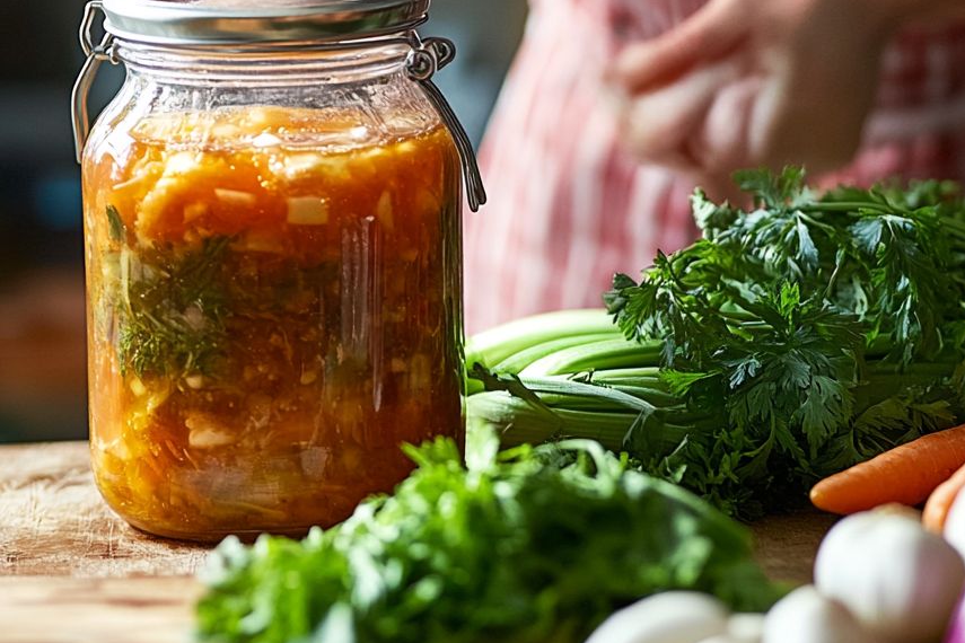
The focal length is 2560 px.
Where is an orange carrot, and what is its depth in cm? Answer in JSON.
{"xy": [904, 469], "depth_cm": 93.2}
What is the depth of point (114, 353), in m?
0.907
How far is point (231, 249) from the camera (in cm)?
87.9
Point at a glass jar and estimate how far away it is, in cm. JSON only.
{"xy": [265, 245], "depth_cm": 88.0}
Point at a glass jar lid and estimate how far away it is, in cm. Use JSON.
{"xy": [270, 25], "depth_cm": 87.0}
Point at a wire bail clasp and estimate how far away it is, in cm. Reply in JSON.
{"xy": [421, 75], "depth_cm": 93.1}
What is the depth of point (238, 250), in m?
0.879
